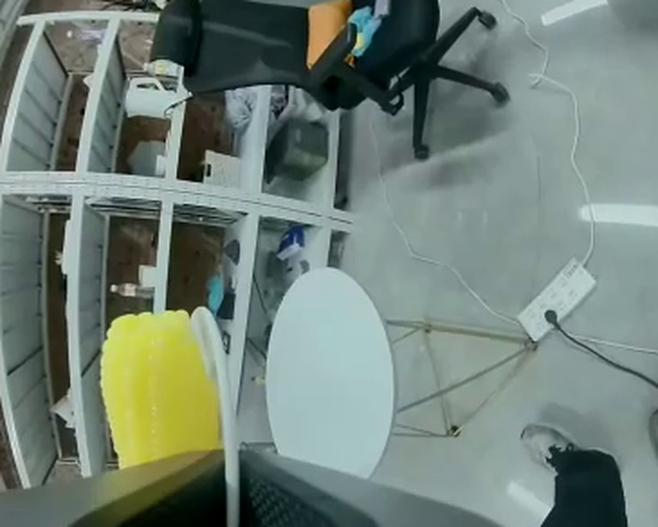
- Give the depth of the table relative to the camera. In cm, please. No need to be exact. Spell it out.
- fifty centimetres
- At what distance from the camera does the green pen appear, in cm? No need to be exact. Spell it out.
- not in this picture
